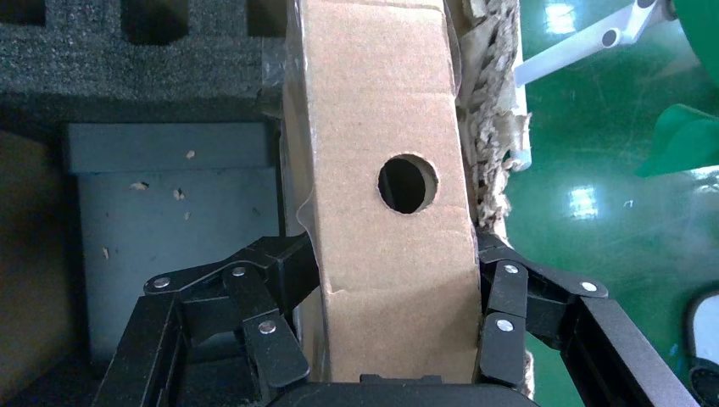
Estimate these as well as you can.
Find the depth of the spot at (348, 280).
Answer:
About 11.0 centimeters from the camera.
What depth does the camera see the spot at (578, 162) at?
Answer:
Close to 43.7 centimeters.
How far off is the spot at (348, 317) from whoever took this picture?
Answer:
Estimated at 10.9 centimeters.
Can you estimate how far the spot at (410, 85) is from the spot at (348, 317)?
Answer:
My estimate is 7.6 centimeters.
Where along the depth axis is the spot at (179, 153), counting from the camera?
Answer:
30.8 centimeters or so.
What distance is the spot at (557, 334) from the camera at?
Answer:
Somewhere near 10.9 centimeters.
What's the depth to the spot at (410, 85)?
Answer:
The spot at (410, 85) sits about 12.0 centimeters away.
